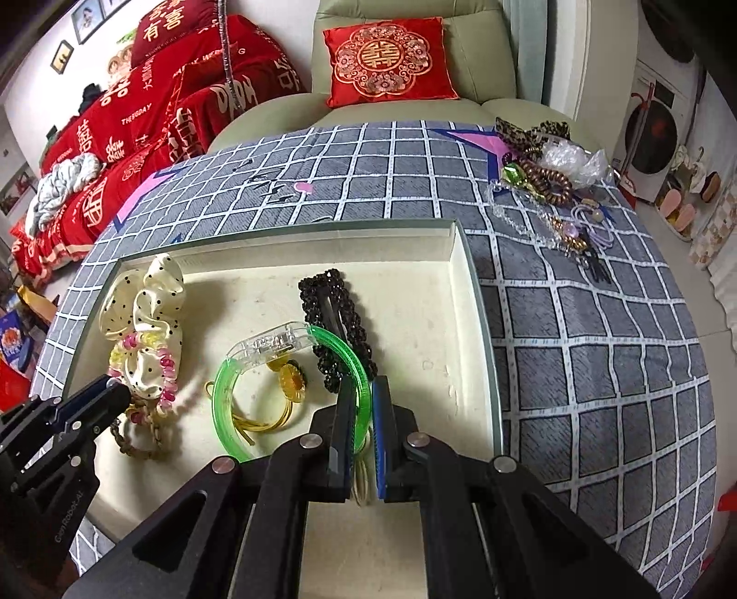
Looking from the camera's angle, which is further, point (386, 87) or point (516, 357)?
point (386, 87)

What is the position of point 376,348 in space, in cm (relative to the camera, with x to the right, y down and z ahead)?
(0.8, 1.8, 15.4)

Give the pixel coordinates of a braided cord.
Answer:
(137, 444)

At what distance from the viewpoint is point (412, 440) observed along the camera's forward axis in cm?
7.3

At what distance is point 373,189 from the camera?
0.770ft

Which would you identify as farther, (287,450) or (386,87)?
(386,87)

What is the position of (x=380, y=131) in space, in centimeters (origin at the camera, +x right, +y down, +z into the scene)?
(2.5, -23.4, 30.7)

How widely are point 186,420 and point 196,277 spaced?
0.114 metres

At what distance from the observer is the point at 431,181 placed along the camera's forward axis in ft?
0.767

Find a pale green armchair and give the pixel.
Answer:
(406, 27)

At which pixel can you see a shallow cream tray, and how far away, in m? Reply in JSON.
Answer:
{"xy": [465, 295], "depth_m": 0.143}

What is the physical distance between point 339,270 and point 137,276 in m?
0.146

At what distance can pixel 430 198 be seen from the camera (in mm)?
220

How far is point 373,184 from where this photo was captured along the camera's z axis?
9.44 inches

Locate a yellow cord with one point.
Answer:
[259,426]

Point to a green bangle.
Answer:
[230, 382]

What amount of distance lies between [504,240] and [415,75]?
0.789 meters

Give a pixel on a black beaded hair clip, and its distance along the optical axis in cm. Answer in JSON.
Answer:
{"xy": [332, 303], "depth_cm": 16.4}

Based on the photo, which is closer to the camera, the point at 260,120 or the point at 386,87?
the point at 260,120

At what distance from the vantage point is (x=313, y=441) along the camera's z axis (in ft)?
0.240

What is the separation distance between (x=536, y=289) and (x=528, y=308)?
1.8cm

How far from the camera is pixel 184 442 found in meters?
0.132

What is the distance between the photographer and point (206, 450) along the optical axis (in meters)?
0.129
